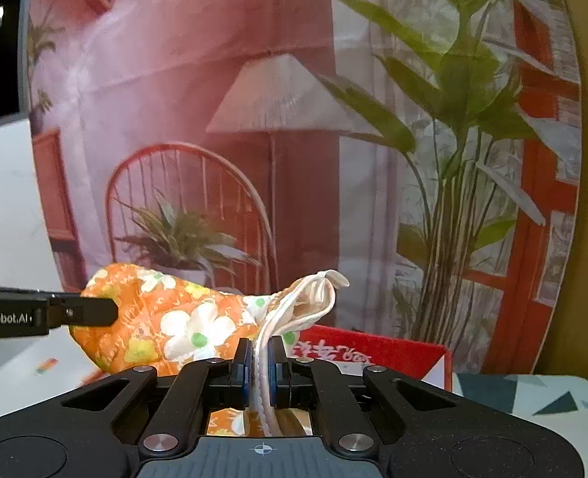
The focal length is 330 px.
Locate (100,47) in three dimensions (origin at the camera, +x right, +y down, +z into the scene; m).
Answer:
(-0.416, -0.444, 0.565)

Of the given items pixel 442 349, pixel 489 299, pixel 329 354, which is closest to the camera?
pixel 442 349

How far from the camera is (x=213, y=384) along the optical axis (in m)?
0.085

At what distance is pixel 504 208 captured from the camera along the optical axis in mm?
440

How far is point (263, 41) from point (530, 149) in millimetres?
450

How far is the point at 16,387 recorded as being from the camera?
36.7 cm

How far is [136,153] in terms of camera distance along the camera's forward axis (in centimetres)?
62.1

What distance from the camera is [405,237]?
514 mm

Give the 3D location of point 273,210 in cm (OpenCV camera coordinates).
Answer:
(-3.4, -4.8, 57.0)

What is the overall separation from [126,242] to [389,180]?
1.919 ft

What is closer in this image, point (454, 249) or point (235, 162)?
point (454, 249)

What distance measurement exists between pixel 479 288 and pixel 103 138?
80.6 centimetres

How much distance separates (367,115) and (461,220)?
0.699 feet

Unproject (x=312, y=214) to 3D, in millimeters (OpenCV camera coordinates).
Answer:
(30, -41, 551)

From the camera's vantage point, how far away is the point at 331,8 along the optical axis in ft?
1.408

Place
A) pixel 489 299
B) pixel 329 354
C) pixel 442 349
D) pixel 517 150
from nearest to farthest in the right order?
pixel 442 349 → pixel 329 354 → pixel 517 150 → pixel 489 299

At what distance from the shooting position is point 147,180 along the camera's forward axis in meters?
0.633

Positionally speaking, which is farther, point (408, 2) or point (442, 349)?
point (408, 2)

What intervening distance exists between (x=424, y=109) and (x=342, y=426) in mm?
484

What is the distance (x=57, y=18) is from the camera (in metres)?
0.575

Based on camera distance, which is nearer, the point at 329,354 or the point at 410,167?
the point at 329,354

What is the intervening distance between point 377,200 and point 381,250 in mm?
83

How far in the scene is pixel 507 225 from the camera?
1.458ft
